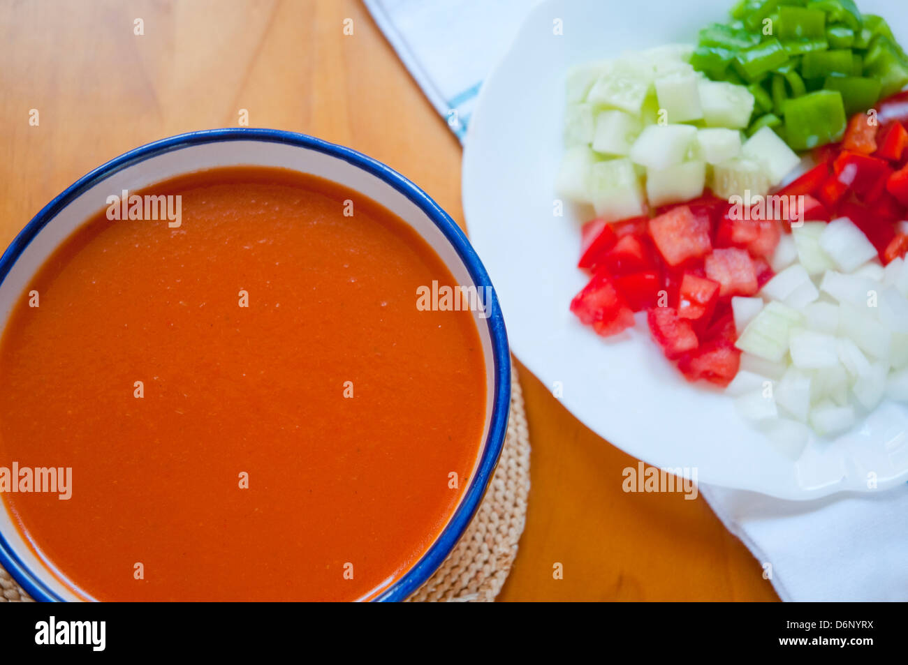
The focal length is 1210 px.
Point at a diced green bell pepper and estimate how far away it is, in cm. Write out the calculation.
Pixel: (814, 118)
Edges: (786, 137), (843, 102)
Size in pixels = √((843 − 786)² + (137 − 102)²) = 67 px
Real size ≈ 2.1 cm
Distance from the camera = focal length × real size ÷ size in pixels = 1210 × 2.1 ÷ 67 = 37.9 cm
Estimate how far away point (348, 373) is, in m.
0.321
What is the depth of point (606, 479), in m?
0.370
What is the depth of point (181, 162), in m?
0.323
